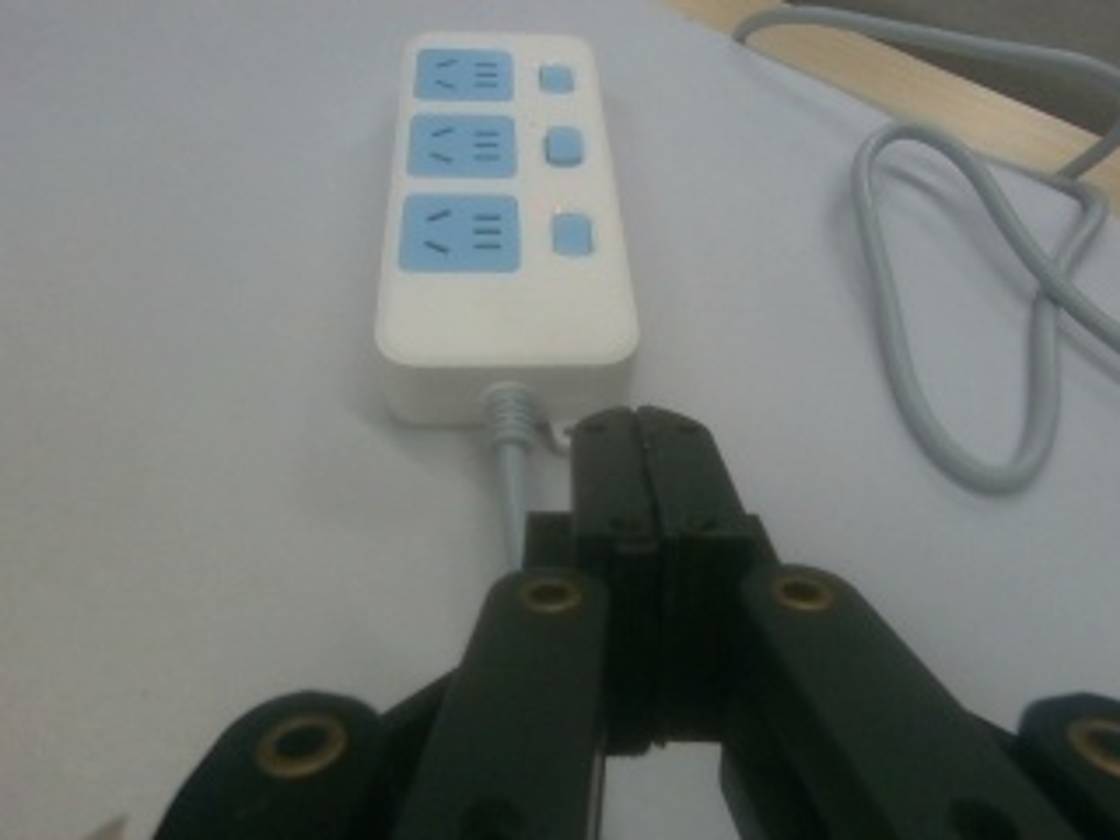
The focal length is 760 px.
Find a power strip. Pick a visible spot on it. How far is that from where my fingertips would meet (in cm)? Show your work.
Where the fingertips would meet: pixel (625, 464), depth ≈ 11.2 cm
Power strip: pixel (502, 218), depth ≈ 22.8 cm
Forward = object depth - fingertip depth = 22.8 - 11.2 = 11.6 cm
Right of the fingertips ≈ -2.8 cm
Down from the fingertips ≈ -6.7 cm
Total distance = √(forward² + right² + down²) = √(11.6² + (-2.8)² + (-6.7)²) = 13.7 cm
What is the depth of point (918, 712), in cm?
5.6
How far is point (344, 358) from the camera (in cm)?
23.0
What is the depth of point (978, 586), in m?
0.201
